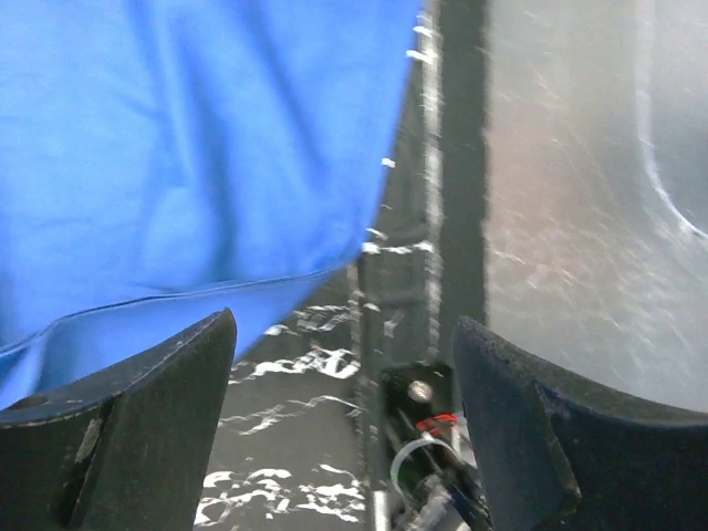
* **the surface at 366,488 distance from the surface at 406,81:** 375 millimetres.
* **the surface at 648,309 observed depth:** 455 millimetres.
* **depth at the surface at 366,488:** 416 millimetres.
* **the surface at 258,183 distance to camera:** 350 millimetres.
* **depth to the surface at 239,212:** 350 millimetres.
